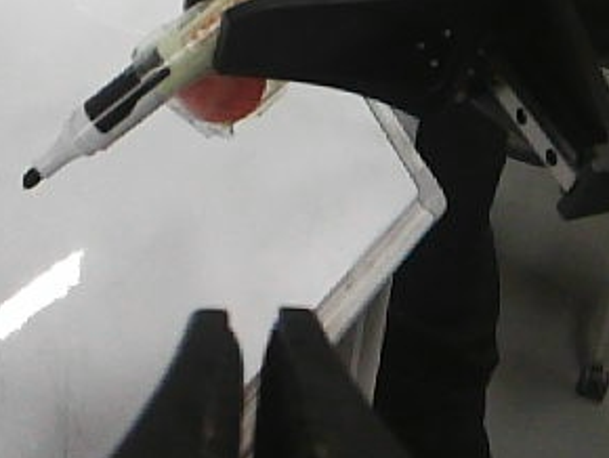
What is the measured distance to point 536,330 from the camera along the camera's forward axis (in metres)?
2.230

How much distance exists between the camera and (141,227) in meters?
0.456

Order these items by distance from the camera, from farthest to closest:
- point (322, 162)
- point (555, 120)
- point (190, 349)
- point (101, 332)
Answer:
point (322, 162), point (101, 332), point (555, 120), point (190, 349)

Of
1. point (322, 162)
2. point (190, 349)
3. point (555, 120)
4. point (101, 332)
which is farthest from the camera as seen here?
point (322, 162)

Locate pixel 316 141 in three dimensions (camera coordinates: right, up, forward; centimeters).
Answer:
(0.7, 5.1, 60.3)

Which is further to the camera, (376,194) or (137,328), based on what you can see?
(376,194)

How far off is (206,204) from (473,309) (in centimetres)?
77.1

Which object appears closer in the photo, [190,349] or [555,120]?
[190,349]

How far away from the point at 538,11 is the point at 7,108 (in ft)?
0.750

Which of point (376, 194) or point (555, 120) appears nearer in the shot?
point (555, 120)

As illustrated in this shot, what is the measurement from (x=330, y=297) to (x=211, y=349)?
1.478 ft

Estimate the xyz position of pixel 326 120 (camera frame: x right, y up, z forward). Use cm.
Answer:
(1.3, 6.5, 62.1)

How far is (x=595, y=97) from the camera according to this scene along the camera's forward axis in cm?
27.1

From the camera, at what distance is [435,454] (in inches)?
51.08

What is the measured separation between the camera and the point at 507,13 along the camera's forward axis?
0.295 metres

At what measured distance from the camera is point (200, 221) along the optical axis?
1.608ft

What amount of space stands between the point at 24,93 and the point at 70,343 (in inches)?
4.23

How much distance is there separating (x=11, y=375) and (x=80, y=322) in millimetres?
42

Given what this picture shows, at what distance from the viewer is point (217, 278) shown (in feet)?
1.588

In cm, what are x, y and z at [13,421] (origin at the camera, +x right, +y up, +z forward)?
(-10.0, -6.5, 36.6)

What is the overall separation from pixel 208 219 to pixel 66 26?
0.372 ft

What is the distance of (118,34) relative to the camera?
495mm

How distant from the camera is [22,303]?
38.7 centimetres
